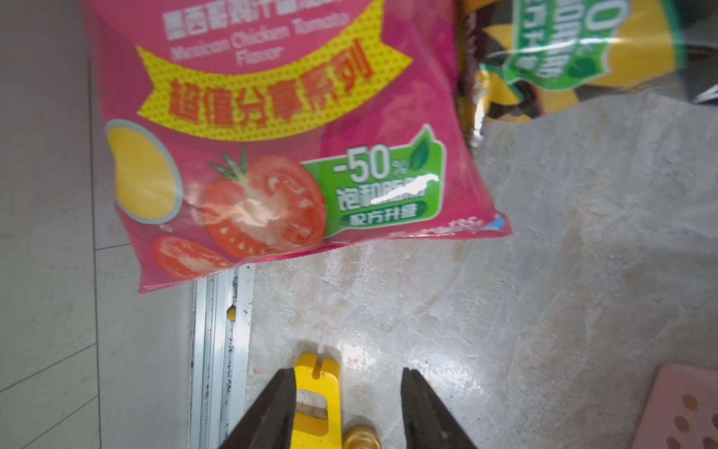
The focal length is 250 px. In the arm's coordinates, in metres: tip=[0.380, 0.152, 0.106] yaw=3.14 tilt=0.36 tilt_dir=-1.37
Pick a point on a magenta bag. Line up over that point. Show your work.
Magenta bag: pixel (285, 137)
Going straight down, the gripper lands at: (358, 289)
Gap right in the image ~ -0.026 m
Gap up in the image ~ 0.086 m
Image right, in the arm's axes = (cos(yaw), sin(yaw)) = (cos(3.14), sin(3.14)) = (-1.000, 0.002)
Image up, in the arm's axes = (-sin(yaw), cos(yaw)) = (-0.002, -1.000)
Move = gap right * image right + gap up * image up = -0.026 * (-1.000, 0.002) + 0.086 * (-0.002, -1.000) = (0.026, -0.086) m
Target = tip + move = (0.380, 0.152) + (0.026, -0.086) = (0.406, 0.066) m
Distance to move = sqrt(0.026**2 + (-0.086)**2) = 0.090 m
Lined up before moving (within 0.02 m)? 0.090 >= 0.02, so no
